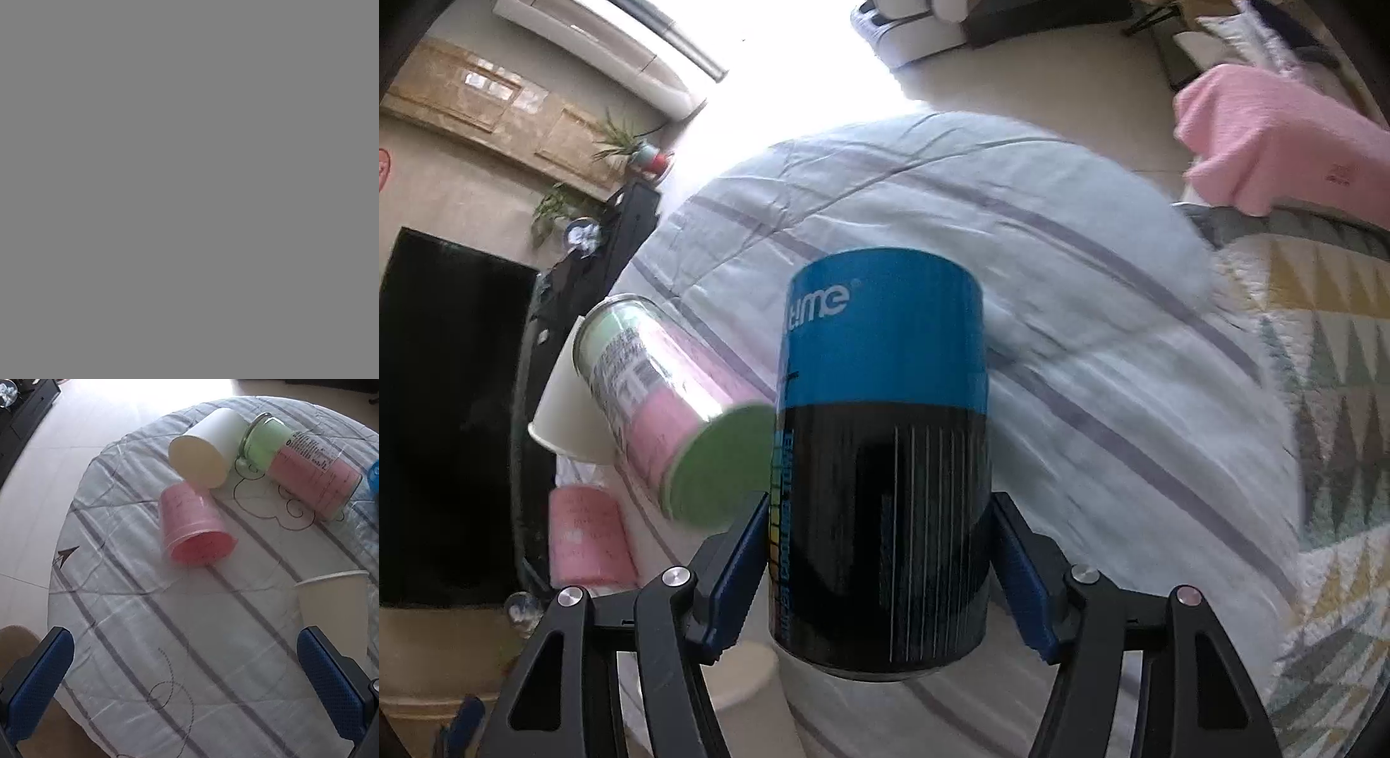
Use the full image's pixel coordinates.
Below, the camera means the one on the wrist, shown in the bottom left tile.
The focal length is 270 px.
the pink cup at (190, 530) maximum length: 8.6 cm
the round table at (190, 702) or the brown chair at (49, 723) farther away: the brown chair
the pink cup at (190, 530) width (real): 5.5 cm
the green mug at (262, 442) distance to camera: 26.9 cm
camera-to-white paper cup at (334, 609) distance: 19.1 cm
